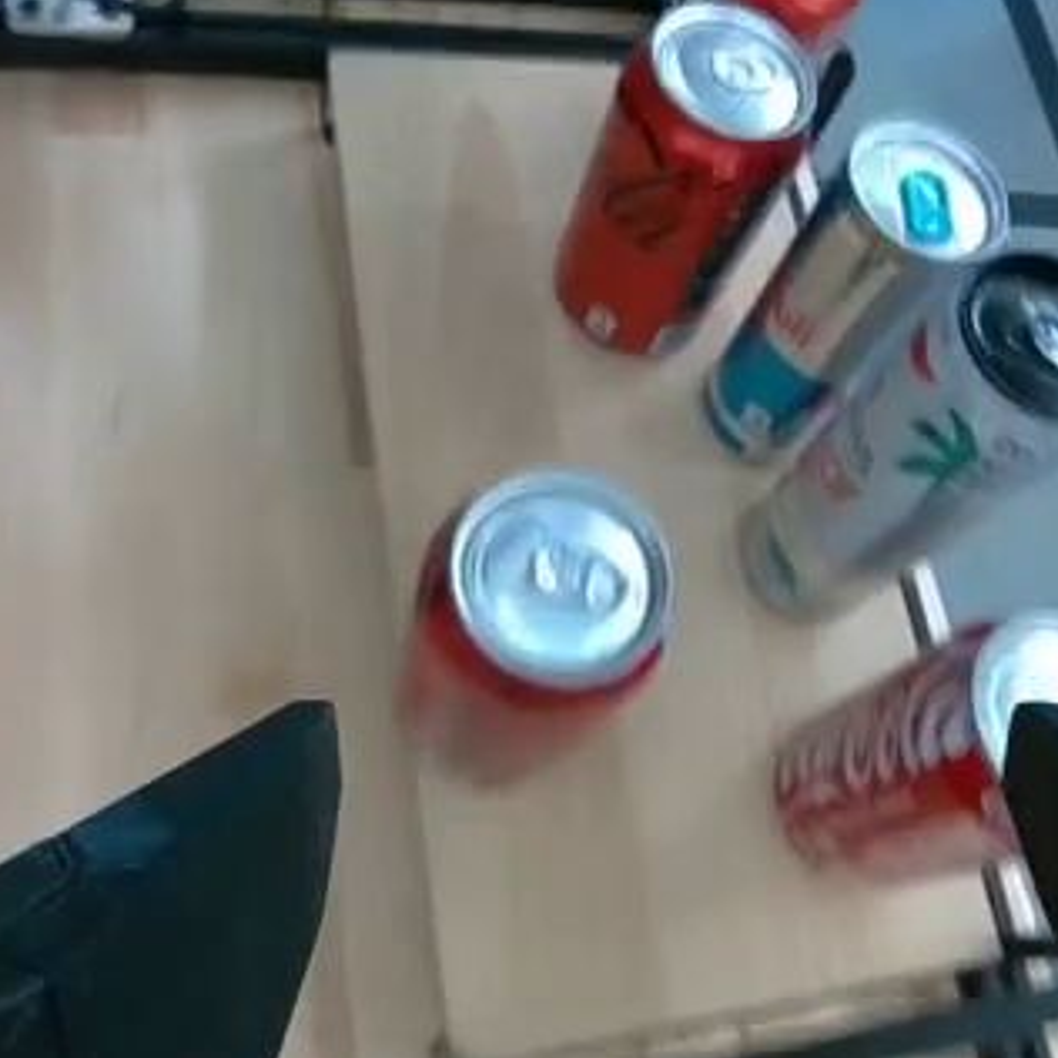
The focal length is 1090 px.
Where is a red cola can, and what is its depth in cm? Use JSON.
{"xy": [892, 805], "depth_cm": 30.3}
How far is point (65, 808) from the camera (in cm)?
36.8
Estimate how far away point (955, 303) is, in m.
0.282
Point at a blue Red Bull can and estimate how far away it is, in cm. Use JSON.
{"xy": [909, 219], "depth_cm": 31.6}
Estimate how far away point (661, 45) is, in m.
0.331
